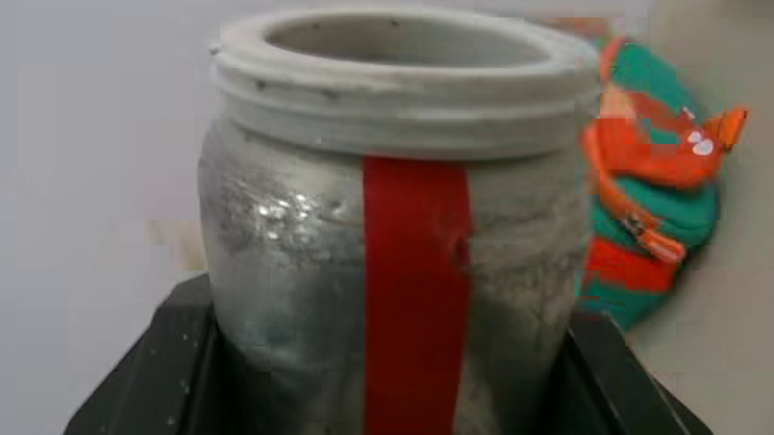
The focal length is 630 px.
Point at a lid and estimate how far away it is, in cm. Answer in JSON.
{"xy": [369, 79], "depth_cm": 5.5}
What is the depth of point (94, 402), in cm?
6.5
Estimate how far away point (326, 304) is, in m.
0.061
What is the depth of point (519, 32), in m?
0.075
